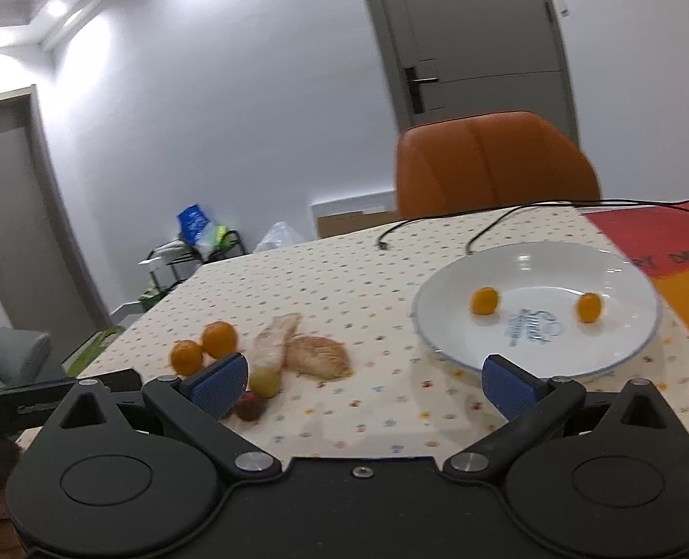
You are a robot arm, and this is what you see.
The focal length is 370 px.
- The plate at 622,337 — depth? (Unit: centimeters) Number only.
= 21.8
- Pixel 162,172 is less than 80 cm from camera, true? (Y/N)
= N
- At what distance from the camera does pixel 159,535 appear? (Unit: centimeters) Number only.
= 3.7
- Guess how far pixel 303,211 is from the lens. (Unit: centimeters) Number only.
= 191.6
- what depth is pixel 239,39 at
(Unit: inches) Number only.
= 61.6
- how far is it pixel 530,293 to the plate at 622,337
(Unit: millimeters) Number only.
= 112
